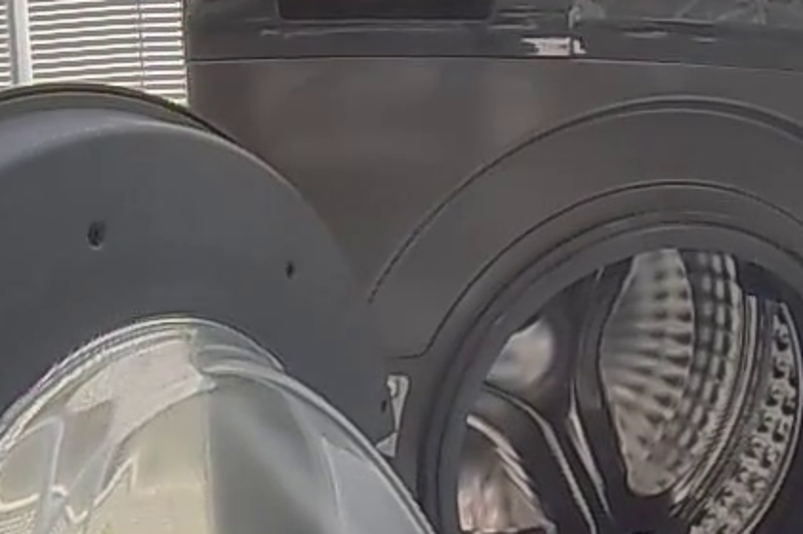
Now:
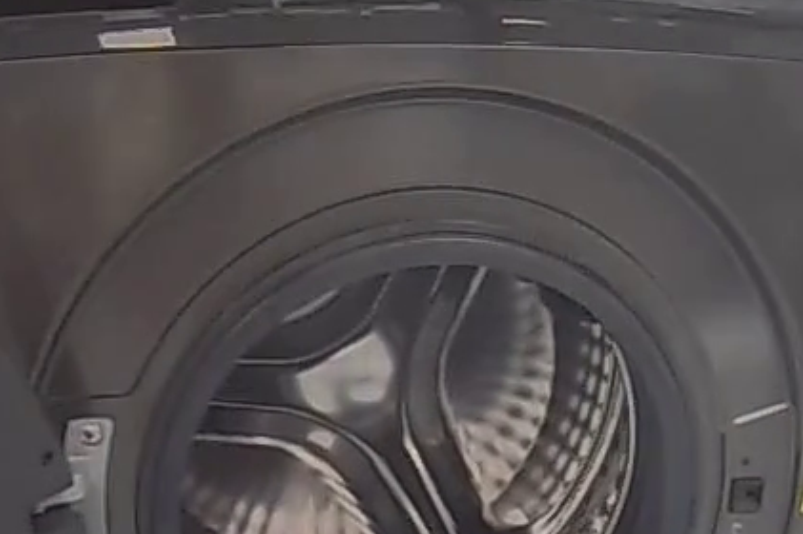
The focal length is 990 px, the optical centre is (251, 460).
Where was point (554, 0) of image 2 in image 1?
[780, 31]
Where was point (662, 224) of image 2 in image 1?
out of view
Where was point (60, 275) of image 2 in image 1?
[374, 249]
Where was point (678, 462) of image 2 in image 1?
out of view
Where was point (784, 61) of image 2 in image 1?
out of view
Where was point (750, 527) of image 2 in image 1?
out of view
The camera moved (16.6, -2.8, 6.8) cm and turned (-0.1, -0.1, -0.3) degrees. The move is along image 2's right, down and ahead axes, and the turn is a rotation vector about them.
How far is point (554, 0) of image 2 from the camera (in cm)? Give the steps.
Same point in image 1: (780, 31)
Lens distortion: too large to triangulate
Depth ≈ 44.1 cm
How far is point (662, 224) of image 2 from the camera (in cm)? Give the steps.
Same point in image 1: out of view, so can't triangulate
Depth ≈ 49.0 cm
